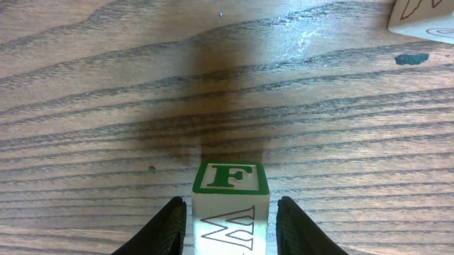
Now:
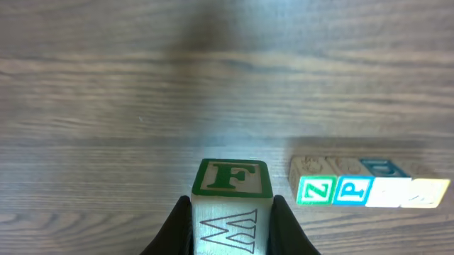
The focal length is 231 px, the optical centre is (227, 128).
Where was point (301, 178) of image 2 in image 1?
out of view
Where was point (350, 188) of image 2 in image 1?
out of view
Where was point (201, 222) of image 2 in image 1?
moved
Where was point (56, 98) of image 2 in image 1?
out of view
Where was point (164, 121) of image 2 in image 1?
out of view
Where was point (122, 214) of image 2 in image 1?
out of view
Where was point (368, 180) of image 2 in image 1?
out of view
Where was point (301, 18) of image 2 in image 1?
[322, 208]
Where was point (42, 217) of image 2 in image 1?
out of view
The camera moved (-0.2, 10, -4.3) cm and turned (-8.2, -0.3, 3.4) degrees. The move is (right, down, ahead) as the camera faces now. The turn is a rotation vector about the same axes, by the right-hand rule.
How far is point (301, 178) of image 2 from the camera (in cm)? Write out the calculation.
Match in image 1: out of view, so can't triangulate
Estimated depth ≈ 18.6 cm
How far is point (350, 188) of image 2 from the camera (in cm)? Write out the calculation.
Match in image 1: out of view, so can't triangulate
Estimated depth ≈ 18.9 cm
